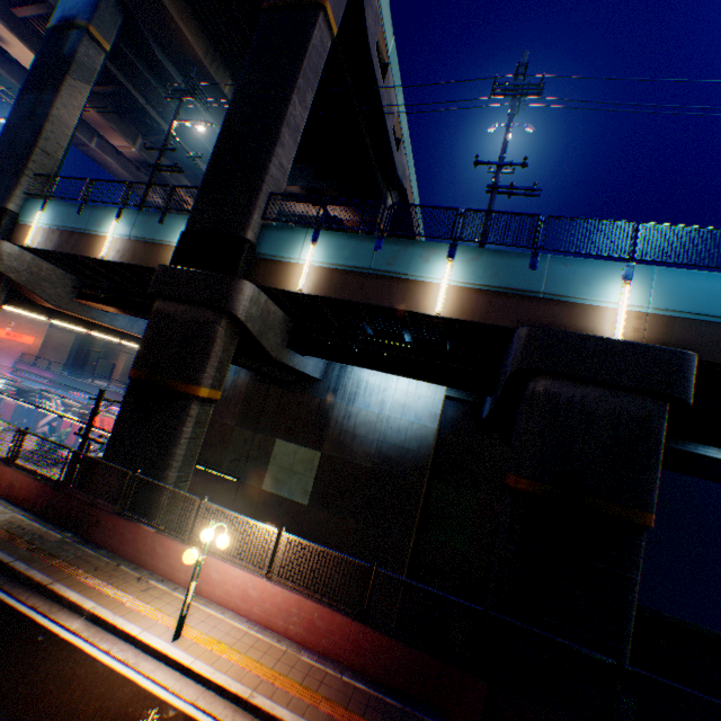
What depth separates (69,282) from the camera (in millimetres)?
20344

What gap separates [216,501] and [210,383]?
12.1 meters

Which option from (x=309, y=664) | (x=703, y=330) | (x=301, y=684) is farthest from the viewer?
(x=703, y=330)

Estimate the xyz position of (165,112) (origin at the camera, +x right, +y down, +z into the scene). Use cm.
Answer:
(-1433, -1822, 2644)

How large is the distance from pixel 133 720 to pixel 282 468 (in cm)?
1532

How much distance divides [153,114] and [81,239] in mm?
19453

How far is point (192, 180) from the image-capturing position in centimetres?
3788

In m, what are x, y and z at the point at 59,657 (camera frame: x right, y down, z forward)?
(-5.66, 5.57, 6.77)

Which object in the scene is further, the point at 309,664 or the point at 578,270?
the point at 578,270

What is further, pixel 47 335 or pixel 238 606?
pixel 47 335

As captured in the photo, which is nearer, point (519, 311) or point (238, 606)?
point (238, 606)

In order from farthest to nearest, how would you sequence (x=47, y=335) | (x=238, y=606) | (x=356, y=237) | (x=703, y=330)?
(x=47, y=335)
(x=356, y=237)
(x=703, y=330)
(x=238, y=606)

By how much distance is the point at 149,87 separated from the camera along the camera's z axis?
80.2 ft

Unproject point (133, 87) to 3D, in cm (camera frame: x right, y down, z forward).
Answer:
(-1618, -1948, 2570)

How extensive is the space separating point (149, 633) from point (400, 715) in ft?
17.9

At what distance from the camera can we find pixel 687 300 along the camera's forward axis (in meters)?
10.0

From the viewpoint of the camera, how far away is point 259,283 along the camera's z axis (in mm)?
13789

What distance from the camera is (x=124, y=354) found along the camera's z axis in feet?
221

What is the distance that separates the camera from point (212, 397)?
13438 mm

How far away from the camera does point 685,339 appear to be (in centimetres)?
989

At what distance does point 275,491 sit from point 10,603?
13752mm

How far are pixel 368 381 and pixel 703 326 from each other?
47.4ft

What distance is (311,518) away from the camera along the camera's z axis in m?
20.2
